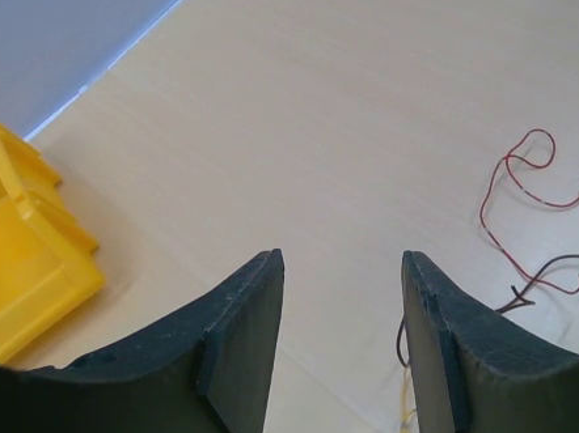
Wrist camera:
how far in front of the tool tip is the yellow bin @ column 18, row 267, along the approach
Close to 5.3 inches.

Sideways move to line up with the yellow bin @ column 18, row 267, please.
From here, 10.5 inches left.

